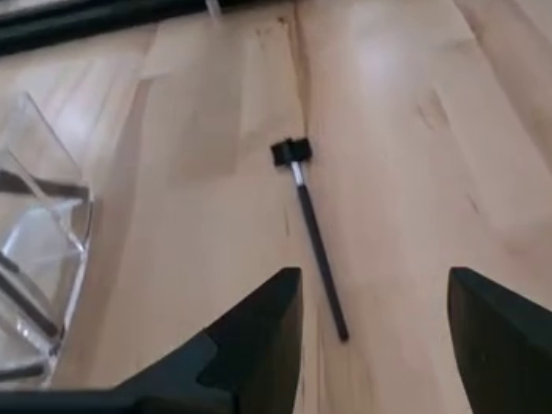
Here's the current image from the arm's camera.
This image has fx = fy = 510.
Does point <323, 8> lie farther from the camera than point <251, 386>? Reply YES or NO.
YES.

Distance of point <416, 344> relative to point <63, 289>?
Approx. 7.6 inches.

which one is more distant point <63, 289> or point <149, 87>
Point <149, 87>.

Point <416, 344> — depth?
Approx. 8.4 inches.

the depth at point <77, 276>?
Approx. 11.7 inches.

